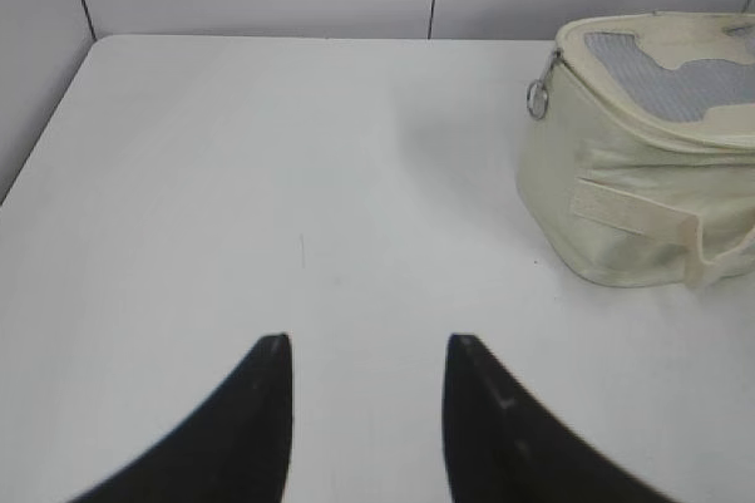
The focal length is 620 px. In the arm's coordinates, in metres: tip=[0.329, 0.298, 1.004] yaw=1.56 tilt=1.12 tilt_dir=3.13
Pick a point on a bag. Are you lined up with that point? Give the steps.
Bag: at (630, 197)
Spot straight below the gripper: below the image
Offset right in the image ≈ 0.178 m
Offset up in the image ≈ 0.230 m
Image right, in the arm's axes = (cos(yaw), sin(yaw)) = (cos(1.56), sin(1.56)) = (0.011, 1.000)
Image up, in the arm's axes = (-sin(yaw), cos(yaw)) = (-1.000, 0.011)
Move = offset right × image right + offset up × image up = 0.178 × (0.011, 1.000) + 0.230 × (-1.000, 0.011) = (-0.228, 0.181) m
Goal = tip + move = (0.329, 0.298) + (-0.228, 0.181) = (0.101, 0.479) m
Length of the move = √((-0.228)² + 0.181²) = 0.291 m
Lined up (within 0.02 m)? 0.291 ≥ 0.02, so no
